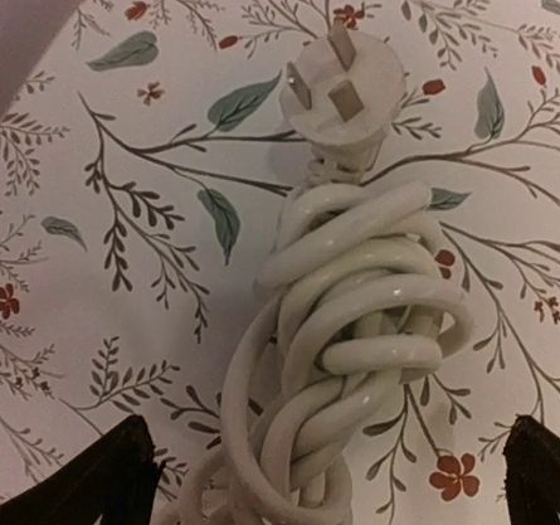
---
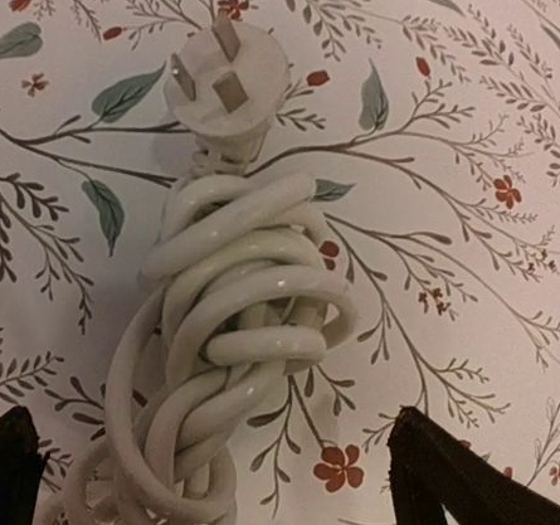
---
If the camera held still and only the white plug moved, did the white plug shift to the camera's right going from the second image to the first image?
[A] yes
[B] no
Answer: [A]
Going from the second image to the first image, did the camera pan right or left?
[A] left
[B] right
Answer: [A]
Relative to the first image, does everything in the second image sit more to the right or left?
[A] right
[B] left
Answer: [B]
